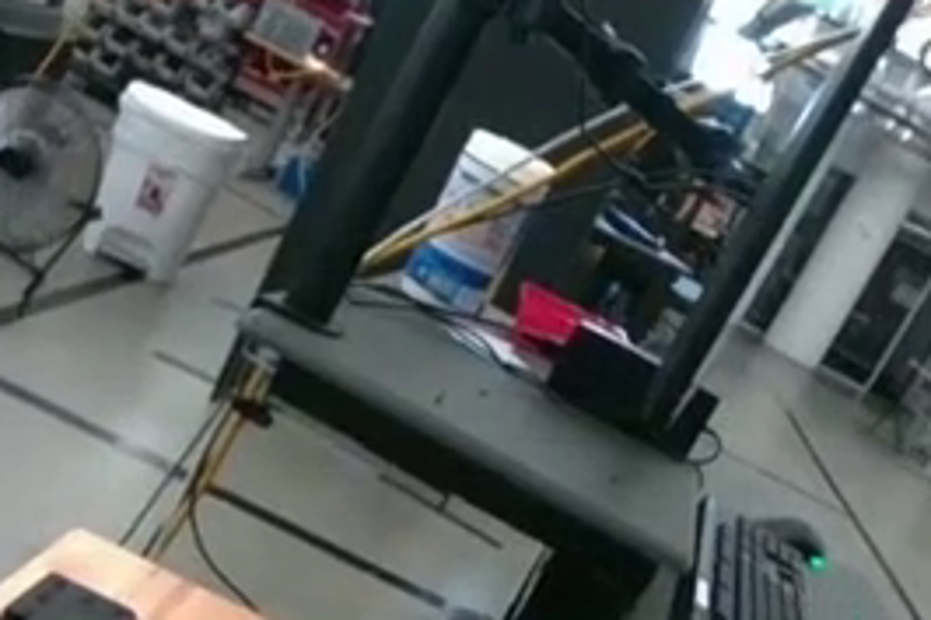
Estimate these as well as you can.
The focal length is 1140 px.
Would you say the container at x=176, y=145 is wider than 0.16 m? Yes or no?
Yes
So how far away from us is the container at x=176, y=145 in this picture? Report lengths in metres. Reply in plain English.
In camera coordinates, the container at x=176, y=145 has a depth of 3.62 m.
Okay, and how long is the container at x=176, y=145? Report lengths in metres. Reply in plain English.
Based on the photo, the length of the container at x=176, y=145 is estimated at 0.56 m.
